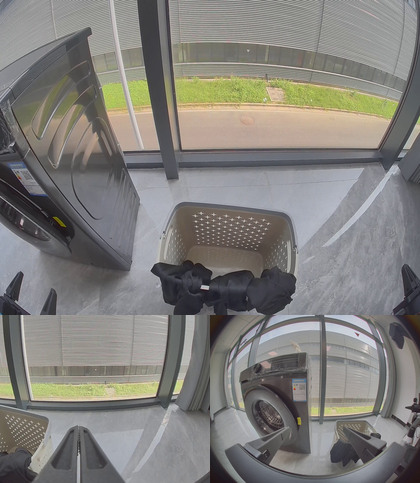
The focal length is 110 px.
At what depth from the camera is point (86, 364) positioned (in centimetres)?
92.2

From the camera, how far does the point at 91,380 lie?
1022 mm

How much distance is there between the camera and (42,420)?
0.460 meters

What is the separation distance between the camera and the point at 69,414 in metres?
1.004

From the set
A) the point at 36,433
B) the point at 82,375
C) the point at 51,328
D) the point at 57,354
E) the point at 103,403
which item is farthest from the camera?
the point at 103,403

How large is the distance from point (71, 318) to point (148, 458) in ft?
3.807

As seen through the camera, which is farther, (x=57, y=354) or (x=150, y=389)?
(x=150, y=389)

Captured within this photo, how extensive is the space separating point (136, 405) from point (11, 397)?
1343mm

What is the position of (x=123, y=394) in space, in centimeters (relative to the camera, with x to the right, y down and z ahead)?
(19.3, -4.0, 120.1)

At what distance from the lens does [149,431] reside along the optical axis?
93.4cm

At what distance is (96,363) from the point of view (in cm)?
94.3

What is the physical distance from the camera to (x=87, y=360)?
90.7cm

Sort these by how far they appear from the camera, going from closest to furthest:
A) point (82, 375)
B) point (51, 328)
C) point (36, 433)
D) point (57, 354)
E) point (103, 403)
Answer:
point (36, 433) → point (51, 328) → point (57, 354) → point (82, 375) → point (103, 403)

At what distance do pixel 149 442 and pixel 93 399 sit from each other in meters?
0.640

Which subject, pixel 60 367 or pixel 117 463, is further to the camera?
pixel 60 367

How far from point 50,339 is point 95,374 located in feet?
1.710

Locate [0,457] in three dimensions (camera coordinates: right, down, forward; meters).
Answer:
(-0.302, 0.216, 0.239)

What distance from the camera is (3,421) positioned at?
0.467 metres

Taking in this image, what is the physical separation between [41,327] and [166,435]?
1.356 meters

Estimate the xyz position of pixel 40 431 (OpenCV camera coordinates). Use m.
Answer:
(-0.315, 0.185, 0.501)

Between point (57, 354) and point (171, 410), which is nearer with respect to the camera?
point (57, 354)

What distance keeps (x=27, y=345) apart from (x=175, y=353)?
4.524ft

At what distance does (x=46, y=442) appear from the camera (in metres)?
0.366
